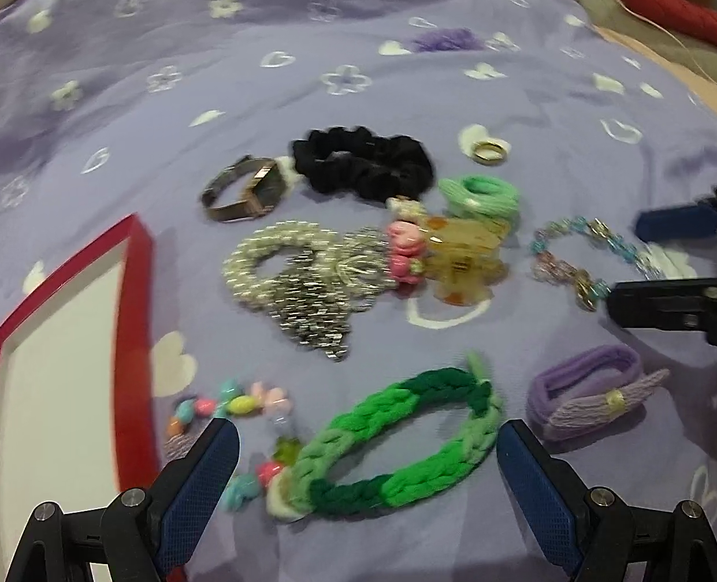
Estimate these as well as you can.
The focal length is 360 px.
Question: What's the z-distance of the watch at (248, 194) from the camera? No need to be exact. Reply in plain English.
Answer: The depth is 21 cm.

Question: What's the z-distance of the red tray at (138, 316) from the camera? No need to be exact. Reply in plain English.
Answer: The depth is 17 cm.

Question: What's the z-distance of pixel (387, 480) from the camera? No need to be exact. Reply in plain English.
Answer: The depth is 10 cm.

Question: What's the z-distance of pixel (453, 374) from the camera? No need to be exact. Reply in plain English.
Answer: The depth is 12 cm.

Question: What's the z-distance of pixel (444, 188) from the camera? No need to be exact. Reply in plain English.
Answer: The depth is 18 cm.

Question: What's the z-distance of pixel (245, 520) from the camera? No need to be exact. Reply in plain English.
Answer: The depth is 11 cm.

Question: Is it pixel (404, 421) or pixel (457, 298) that's farther from the camera? Reply in plain English.
Answer: I think pixel (457, 298).

